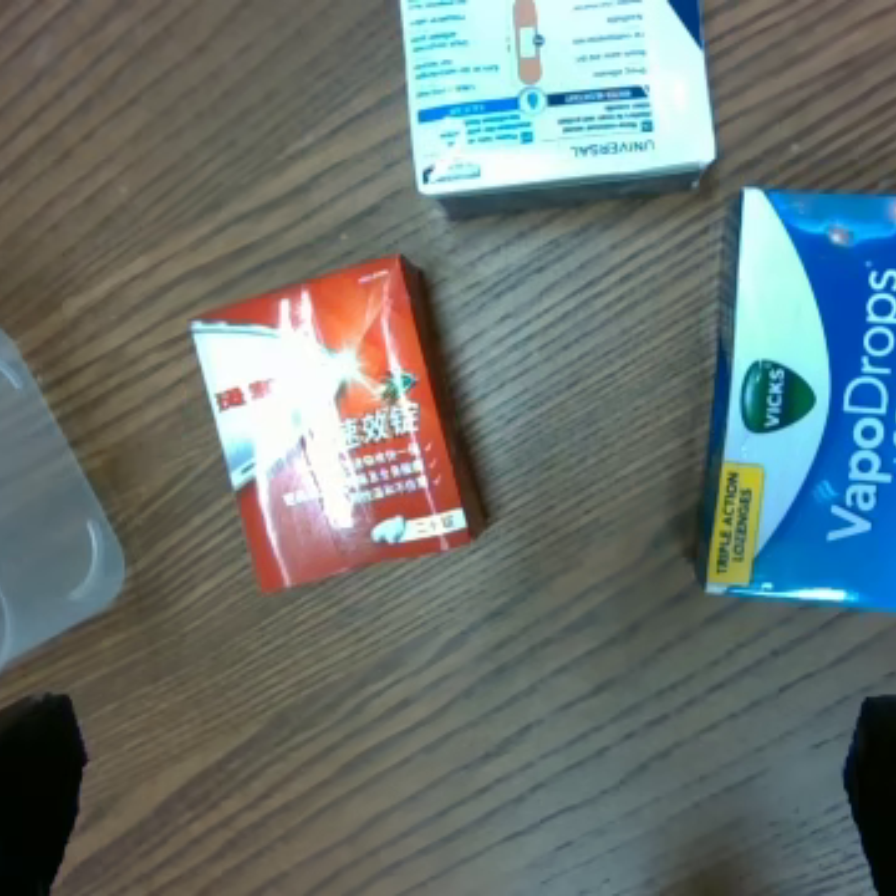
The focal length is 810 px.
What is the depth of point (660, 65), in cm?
21.2
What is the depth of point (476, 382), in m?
0.261
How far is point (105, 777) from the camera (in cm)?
29.9
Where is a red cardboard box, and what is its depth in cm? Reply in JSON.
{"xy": [347, 471], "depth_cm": 23.8}
